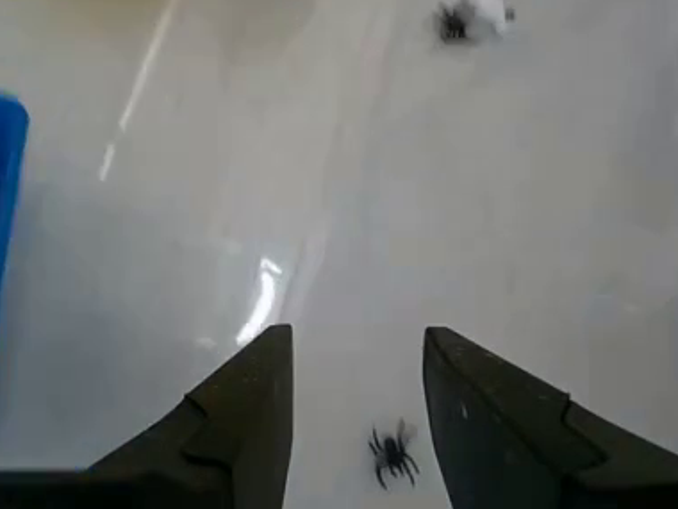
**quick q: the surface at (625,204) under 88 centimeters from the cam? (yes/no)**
yes

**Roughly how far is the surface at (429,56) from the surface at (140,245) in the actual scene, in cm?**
Roughly 19.7 centimeters.

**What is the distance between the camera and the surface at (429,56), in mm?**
About 338 millimeters from the camera.

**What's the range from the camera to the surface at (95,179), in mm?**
Roughly 263 millimeters from the viewpoint.

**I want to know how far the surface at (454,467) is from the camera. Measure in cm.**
9.1 centimeters, roughly.

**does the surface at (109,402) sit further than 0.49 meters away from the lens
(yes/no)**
no

